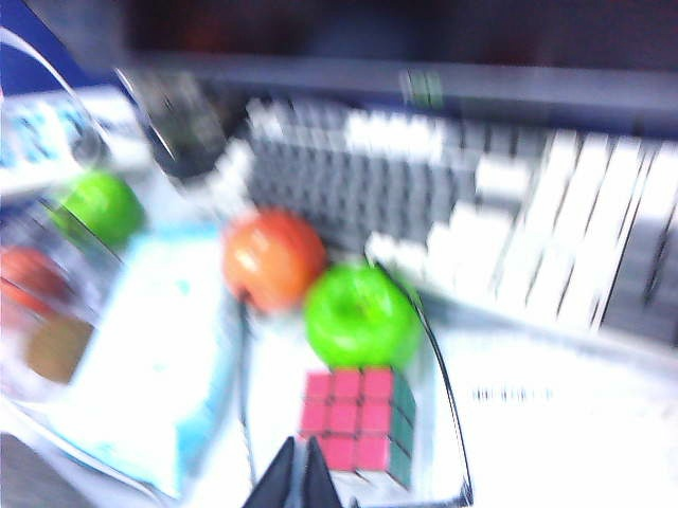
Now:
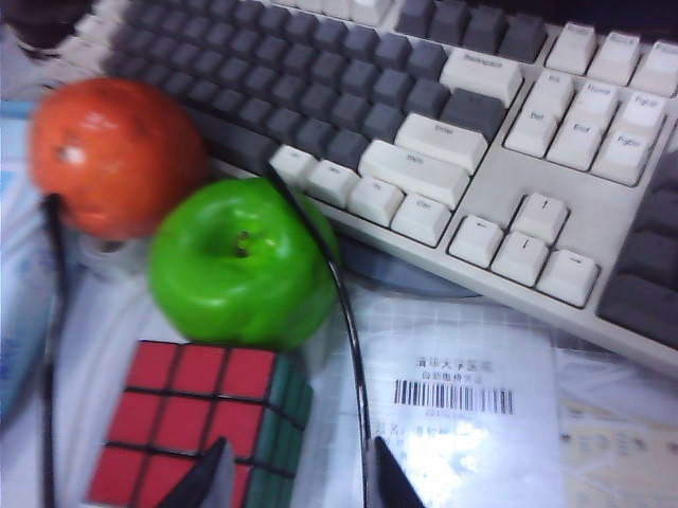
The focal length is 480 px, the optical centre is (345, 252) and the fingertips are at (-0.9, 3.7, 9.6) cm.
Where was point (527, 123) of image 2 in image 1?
[538, 205]
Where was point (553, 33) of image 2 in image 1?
[549, 137]
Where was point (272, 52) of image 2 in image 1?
[358, 175]
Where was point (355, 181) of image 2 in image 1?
[426, 258]
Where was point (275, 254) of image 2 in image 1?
[384, 311]
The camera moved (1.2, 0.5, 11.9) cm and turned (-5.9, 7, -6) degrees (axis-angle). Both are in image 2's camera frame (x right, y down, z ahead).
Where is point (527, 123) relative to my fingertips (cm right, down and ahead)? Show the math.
Match in image 1: (538, 205)
Lens distortion: small
Corrected for the turn = (538, 205) rotated by (5.9, -7, 6) degrees = (481, 174)
Shift in y = 174 - 123 = 51 px
Pixels from centre = 174 - 252 = -78 px
Depth = (focal length · move down - pixels from centre · move ahead) / shift = (480 · 0.5 - (-78) · 11.9) / 51 = (240 - (-928.2)) / 51 = 1168.2 / 51 = 22.9 cm
Right of the camera = (x - centre x) · depth / focal length = (527 - 345) · 22.9 / 480 = 8.7 cm
Down from the camera = (y - centre y) · depth / focal length = (123 - 252) · 22.9 / 480 = -6.2 cm
From the fingertips = (right, down, depth) - fingertips = (8.7, -6.2, 22.9) - (-0.9, 3.7, 9.6) = (9.6, -9.9, 13.3) cm
Between the fingers? no
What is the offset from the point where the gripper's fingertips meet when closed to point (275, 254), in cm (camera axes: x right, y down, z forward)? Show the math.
Match in image 1: (384, 311)
Lens distortion: small
Corrected for the turn = (384, 311) rotated by (5.9, -7, 6) degrees = (321, 262)
Shift in x = 321 - 275 = 46 px
Pixels from centre = 321 - 345 = -24 px
Depth = (focal length · move right - pixels from centre · move ahead) / shift = (480 · 1.2 - (-24) · 11.9) / 46 = (576 - (-285.6)) / 46 = 861.6 / 46 = 18.7 cm
Right of the camera = (x - centre x) · depth / focal length = (275 - 345) · 18.7 / 480 = -2.7 cm
Down from the camera = (y - centre y) · depth / focal length = (254 - 252) · 18.7 / 480 = 0.1 cm
From the fingertips = (right, down, depth) - fingertips = (-2.7, 0.1, 18.7) - (-0.9, 3.7, 9.6) = (-1.8, -3.6, 9.1) cm
Between the fingers? no
